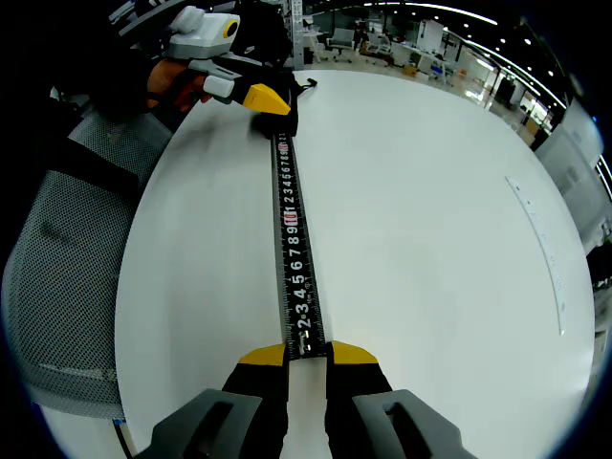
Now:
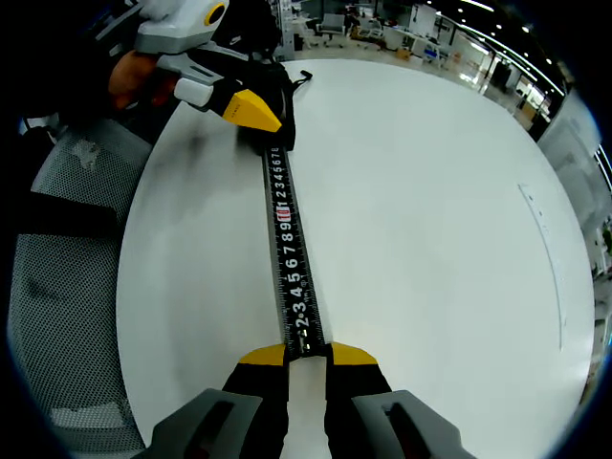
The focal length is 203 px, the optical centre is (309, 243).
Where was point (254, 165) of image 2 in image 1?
[263, 147]
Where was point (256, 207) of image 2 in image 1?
[261, 176]
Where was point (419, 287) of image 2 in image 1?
[402, 244]
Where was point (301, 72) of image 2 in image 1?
[308, 79]
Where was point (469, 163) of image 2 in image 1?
[454, 155]
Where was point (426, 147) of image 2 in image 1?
[413, 140]
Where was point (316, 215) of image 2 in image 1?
[311, 183]
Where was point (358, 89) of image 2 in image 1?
[356, 95]
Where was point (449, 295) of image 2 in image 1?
[434, 256]
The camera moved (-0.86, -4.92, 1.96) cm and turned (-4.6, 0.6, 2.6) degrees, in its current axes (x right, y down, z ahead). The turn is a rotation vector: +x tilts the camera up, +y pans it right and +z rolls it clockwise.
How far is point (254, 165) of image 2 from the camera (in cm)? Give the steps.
Same point in image 1: (263, 147)
Lens distortion: too large to triangulate
Estimated depth ≈ 18.2 cm
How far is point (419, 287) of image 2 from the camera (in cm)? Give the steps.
Same point in image 1: (402, 244)
Lens distortion: too large to triangulate
Estimated depth ≈ 13.7 cm
